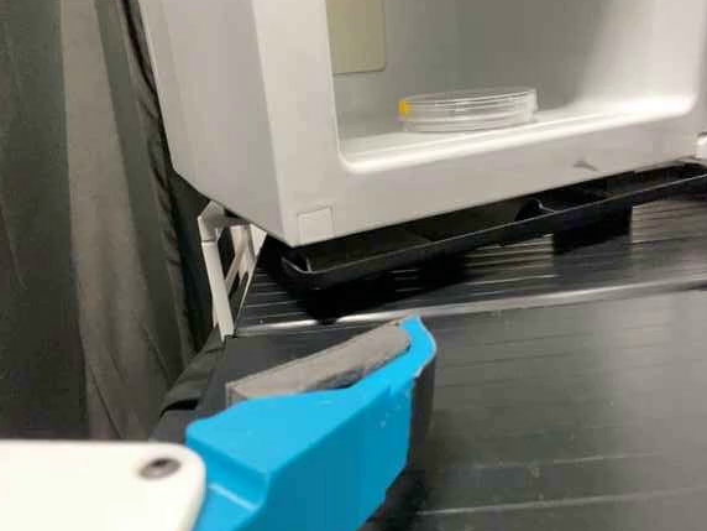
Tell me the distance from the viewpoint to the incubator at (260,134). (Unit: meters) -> Maybe 0.27 meters.
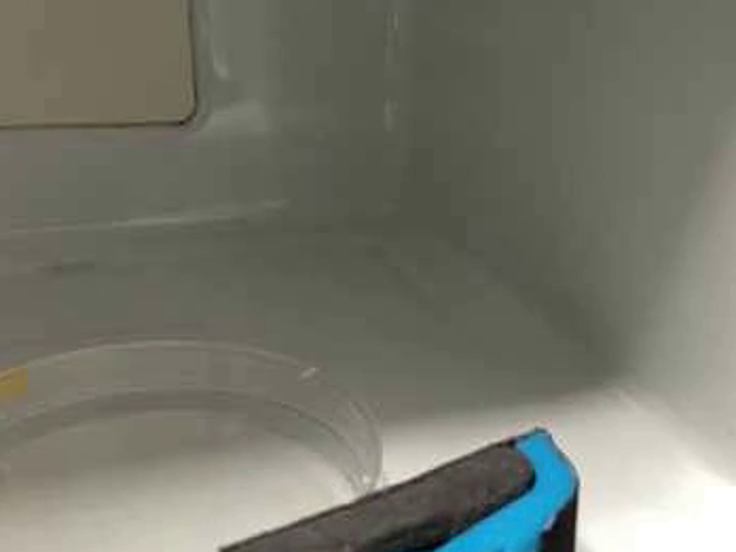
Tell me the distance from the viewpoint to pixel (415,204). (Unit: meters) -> Maybe 0.40 meters.
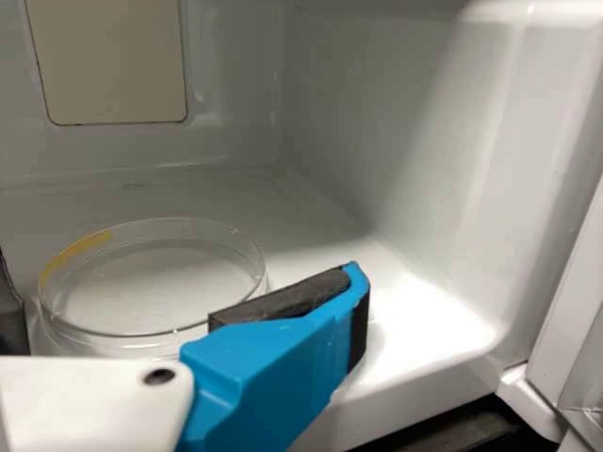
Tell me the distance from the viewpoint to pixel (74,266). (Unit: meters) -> Maybe 0.21 meters.
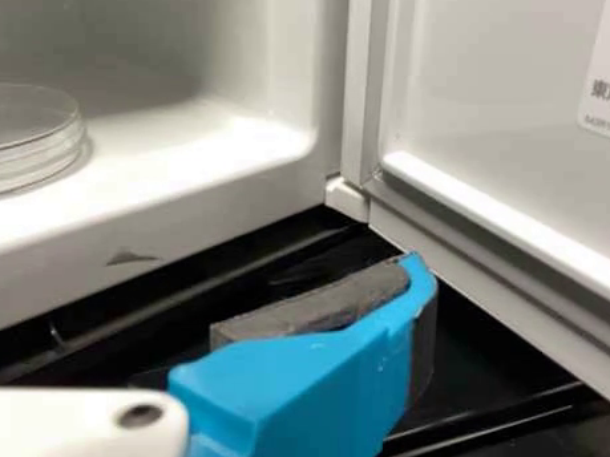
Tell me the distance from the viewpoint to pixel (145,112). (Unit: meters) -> Maybe 0.34 meters.
